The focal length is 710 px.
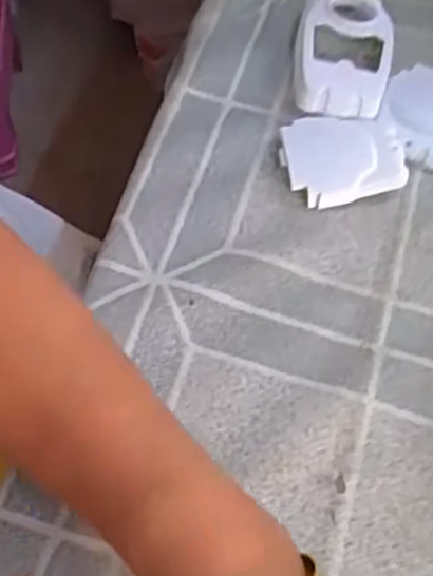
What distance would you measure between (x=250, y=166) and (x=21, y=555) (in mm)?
235

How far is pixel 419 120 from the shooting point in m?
0.417

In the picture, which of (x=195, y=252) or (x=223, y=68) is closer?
(x=195, y=252)

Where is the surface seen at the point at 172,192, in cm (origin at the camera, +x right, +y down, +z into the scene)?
(-2.4, -5.0, 38.8)

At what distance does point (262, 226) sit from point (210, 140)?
0.062 m

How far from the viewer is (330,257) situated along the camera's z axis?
0.374 meters

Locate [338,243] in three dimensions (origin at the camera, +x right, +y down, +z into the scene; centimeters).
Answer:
(6.2, -2.2, 37.8)

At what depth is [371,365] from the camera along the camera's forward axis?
0.347m

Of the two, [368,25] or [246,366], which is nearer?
[246,366]

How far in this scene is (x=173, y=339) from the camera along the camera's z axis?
342 millimetres

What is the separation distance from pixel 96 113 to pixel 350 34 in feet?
2.568

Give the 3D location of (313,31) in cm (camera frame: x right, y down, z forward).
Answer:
(5.4, -14.5, 43.5)

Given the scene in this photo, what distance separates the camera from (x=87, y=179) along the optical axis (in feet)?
4.062

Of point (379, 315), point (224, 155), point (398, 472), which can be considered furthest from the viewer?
point (224, 155)

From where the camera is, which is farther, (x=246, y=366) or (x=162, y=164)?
(x=162, y=164)

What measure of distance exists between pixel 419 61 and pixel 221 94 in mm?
119

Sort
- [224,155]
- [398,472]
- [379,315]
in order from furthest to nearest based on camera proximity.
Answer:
[224,155], [379,315], [398,472]

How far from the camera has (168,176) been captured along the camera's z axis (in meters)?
0.393

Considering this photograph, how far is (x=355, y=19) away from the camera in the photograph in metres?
0.443

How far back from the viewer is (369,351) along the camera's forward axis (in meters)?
0.351

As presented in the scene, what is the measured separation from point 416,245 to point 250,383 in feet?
0.390

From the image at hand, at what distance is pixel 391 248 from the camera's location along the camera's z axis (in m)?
0.380

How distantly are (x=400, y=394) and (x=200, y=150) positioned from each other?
0.170 m
